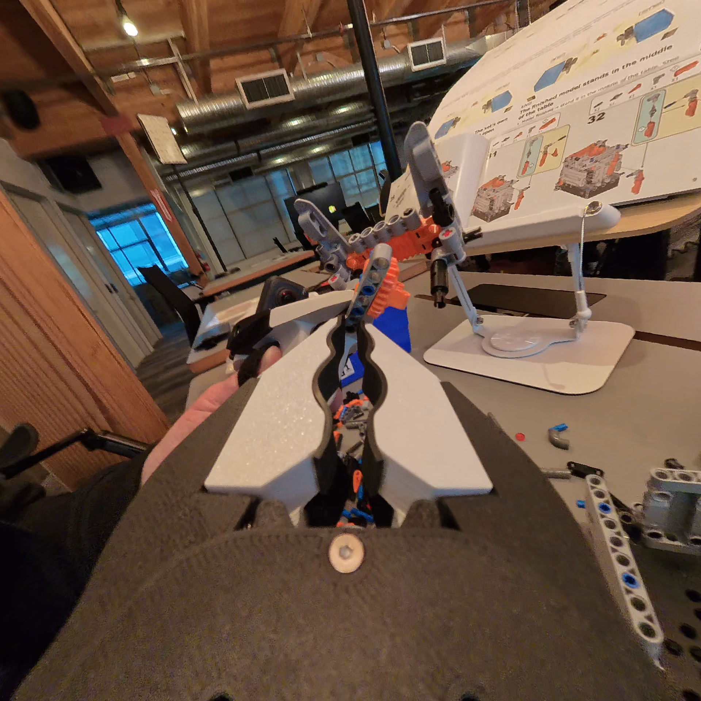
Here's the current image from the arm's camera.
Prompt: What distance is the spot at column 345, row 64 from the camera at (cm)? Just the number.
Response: 435.1

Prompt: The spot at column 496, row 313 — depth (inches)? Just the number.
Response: 20.6

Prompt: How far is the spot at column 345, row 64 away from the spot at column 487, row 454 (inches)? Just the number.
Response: 237.7

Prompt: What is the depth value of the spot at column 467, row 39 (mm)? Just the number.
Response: 4811

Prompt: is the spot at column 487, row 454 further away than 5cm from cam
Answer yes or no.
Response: yes

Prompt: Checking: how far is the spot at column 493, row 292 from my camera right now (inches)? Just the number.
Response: 24.0

